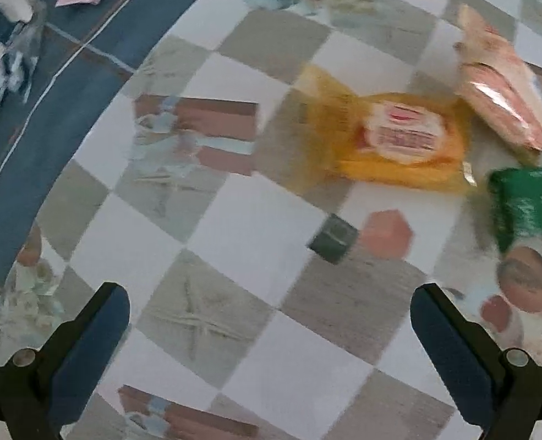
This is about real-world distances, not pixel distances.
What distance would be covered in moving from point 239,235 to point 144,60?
161 millimetres

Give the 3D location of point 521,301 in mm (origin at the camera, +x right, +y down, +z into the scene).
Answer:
(165, 58, 174)

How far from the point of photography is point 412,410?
0.17m

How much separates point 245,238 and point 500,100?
172mm

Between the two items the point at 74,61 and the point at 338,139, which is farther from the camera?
the point at 74,61

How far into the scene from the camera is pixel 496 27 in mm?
209

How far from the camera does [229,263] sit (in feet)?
0.66

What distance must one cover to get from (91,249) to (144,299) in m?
0.05

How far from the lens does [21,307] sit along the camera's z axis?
0.686ft

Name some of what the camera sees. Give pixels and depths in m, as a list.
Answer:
- yellow packet (401,142): 0.160 m

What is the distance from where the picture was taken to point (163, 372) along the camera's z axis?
19.1cm

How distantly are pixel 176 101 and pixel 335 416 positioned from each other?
23.3 cm

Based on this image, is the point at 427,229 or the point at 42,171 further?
the point at 42,171

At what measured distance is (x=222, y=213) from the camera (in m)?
0.21

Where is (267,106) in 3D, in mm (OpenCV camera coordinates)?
(-2, -75, 216)

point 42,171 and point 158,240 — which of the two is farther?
point 42,171

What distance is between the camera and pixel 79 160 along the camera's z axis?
22.4 centimetres

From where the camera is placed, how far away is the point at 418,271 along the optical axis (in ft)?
0.61
